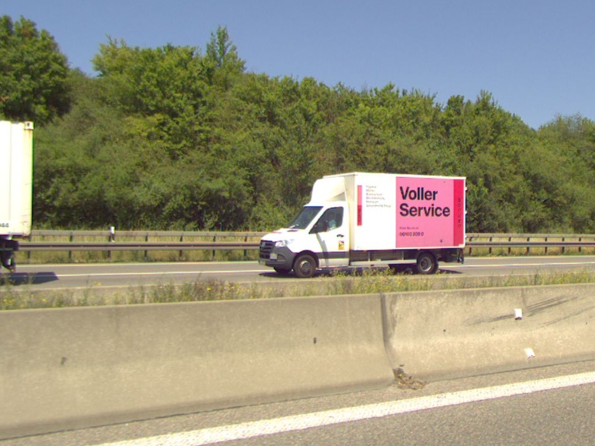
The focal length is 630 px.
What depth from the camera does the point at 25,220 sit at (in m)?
16.1

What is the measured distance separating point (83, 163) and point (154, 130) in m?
6.45

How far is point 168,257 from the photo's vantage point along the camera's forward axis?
82.9 feet

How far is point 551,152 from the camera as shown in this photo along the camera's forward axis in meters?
54.3

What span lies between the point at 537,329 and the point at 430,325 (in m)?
1.44

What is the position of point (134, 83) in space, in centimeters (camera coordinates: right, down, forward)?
(-1014, -851, 4140)

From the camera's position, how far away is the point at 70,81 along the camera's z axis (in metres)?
42.4

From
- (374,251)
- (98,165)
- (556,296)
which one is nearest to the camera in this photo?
(556,296)

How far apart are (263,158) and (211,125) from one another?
7.39 meters

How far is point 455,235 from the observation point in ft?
68.4

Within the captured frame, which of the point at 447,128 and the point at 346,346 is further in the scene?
the point at 447,128

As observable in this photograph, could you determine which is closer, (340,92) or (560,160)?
(340,92)

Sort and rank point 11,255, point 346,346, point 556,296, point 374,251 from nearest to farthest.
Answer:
point 346,346, point 556,296, point 11,255, point 374,251

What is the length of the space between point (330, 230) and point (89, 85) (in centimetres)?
2887

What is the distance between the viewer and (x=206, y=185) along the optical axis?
35.8 metres

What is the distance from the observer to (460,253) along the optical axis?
21.1m

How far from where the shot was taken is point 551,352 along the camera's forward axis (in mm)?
6541

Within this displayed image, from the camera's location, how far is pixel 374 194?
19.5m

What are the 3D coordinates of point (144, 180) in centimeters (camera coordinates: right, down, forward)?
(-817, -222, 3554)

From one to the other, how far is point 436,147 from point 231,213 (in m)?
18.3

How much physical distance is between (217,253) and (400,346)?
20.8 m

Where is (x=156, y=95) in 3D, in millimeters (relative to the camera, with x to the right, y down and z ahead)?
(-8648, -7615, 40564)

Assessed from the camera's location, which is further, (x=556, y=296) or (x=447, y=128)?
(x=447, y=128)
